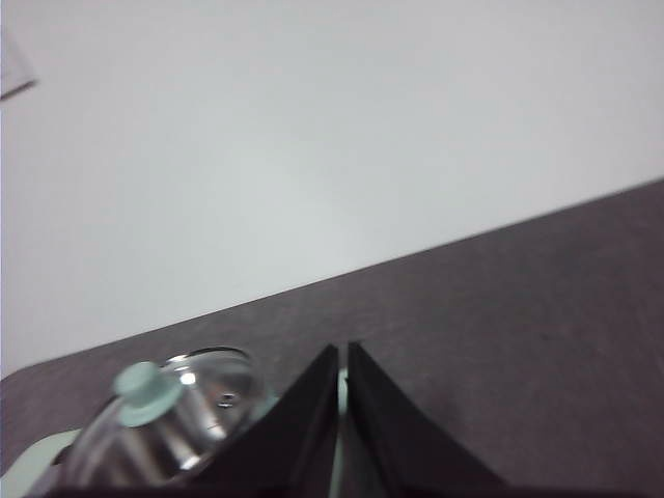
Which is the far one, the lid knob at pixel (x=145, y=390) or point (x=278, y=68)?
point (x=278, y=68)
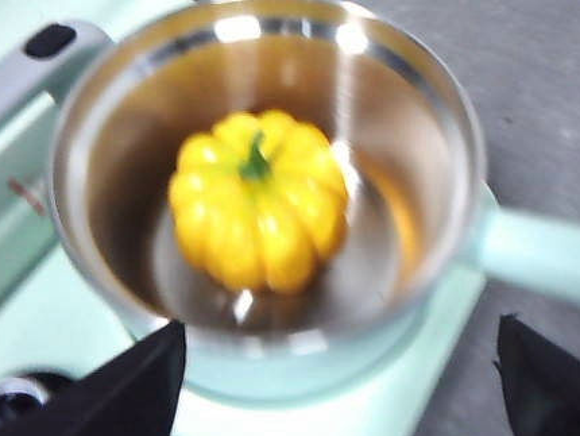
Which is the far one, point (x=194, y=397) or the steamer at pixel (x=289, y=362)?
point (x=194, y=397)
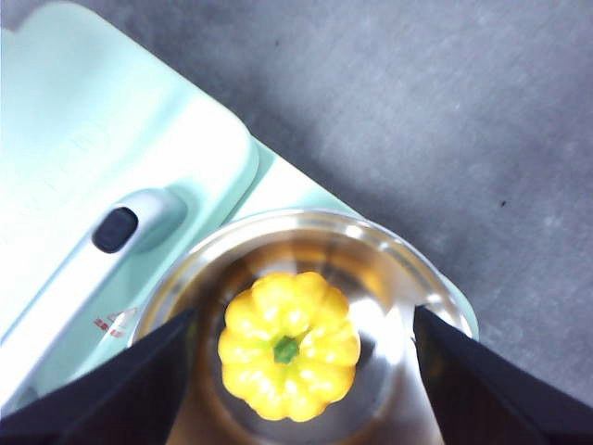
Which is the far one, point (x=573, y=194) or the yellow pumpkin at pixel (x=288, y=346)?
point (x=573, y=194)
